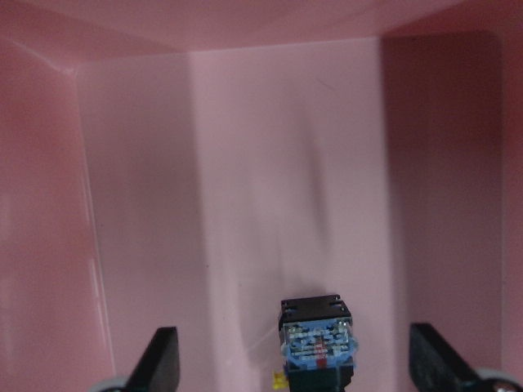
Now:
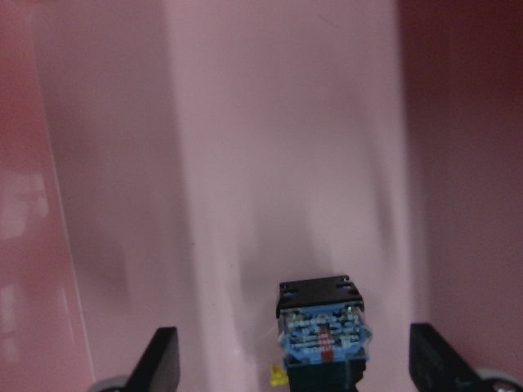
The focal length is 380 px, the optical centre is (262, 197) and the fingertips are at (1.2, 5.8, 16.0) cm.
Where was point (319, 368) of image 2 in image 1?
[315, 374]
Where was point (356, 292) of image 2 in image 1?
[346, 309]
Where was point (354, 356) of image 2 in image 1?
[343, 363]
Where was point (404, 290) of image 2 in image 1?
[386, 308]
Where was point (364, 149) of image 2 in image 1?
[352, 185]
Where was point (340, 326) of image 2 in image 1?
[332, 338]
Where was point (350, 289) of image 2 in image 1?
[340, 306]
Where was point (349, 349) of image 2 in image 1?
[339, 357]
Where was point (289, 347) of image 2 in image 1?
[289, 355]
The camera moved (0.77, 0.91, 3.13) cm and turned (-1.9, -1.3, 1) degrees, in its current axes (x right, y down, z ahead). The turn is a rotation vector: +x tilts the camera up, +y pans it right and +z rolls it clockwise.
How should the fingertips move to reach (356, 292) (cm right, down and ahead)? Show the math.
Same point in image 1: (346, 309)
Lens distortion: small
Without the rotation = (346, 309) rotated by (1.9, 1.3, -1) degrees = (356, 294)
Shift in y = 294 − 292 = 2 px, too small to triangulate
Depth ≈ 15.3 cm
Right of the camera = (x − centre x) × depth / focal length = (356 − 262) × 15.3 / 380 = 3.8 cm
Down from the camera = (y − centre y) × depth / focal length = (292 − 197) × 15.3 / 380 = 3.8 cm
Offset = (right, down, depth) − fingertips = (3.8, 3.8, 15.3) − (1.2, 5.8, 16.0) = (2.6, -2.0, -0.7) cm
Between the fingers? no
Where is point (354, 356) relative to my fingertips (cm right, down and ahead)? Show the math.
Same point in image 1: (343, 363)
Lens distortion: small
Without the rotation = (343, 363) rotated by (1.9, 1.3, -1) degrees = (354, 348)
Shift in y = 348 − 356 = -8 px, too small to triangulate
Depth ≈ 14.7 cm
Right of the camera = (x − centre x) × depth / focal length = (354 − 262) × 14.7 / 380 = 3.6 cm
Down from the camera = (y − centre y) × depth / focal length = (356 − 197) × 14.7 / 380 = 6.2 cm
Offset = (right, down, depth) − fingertips = (3.6, 6.2, 14.7) − (1.2, 5.8, 16.0) = (2.4, 0.4, -1.3) cm
Between the fingers? maybe
